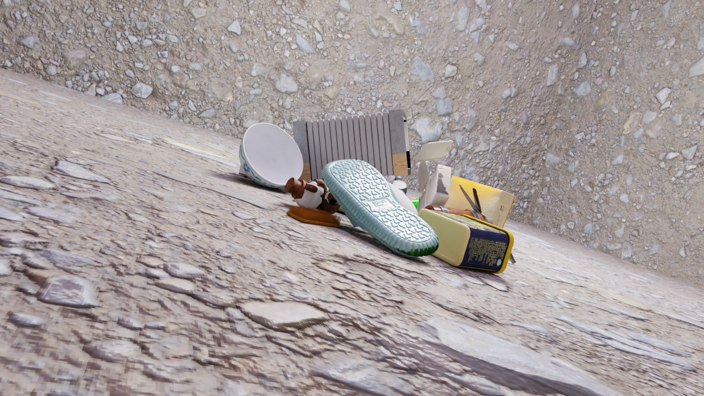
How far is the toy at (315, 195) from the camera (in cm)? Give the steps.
Endpoints: (285, 189), (336, 201)
Actual span: about 9.5 cm
Span in pixels = sqrt((336 - 285)^2 + (201 - 189)^2) = 52 px
Focal length: about 500 px
Depth = focal length * actual span / span in pixels = 500 * 9.5 / 52 = 91.3 cm
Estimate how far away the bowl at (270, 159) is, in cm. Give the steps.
Endpoints: (270, 123), (270, 187)
Actual span: about 13.4 cm
Span in pixels = 187 - 123 = 64 px
Depth = focal length * actual span / span in pixels = 500 * 13.4 / 64 = 104.7 cm
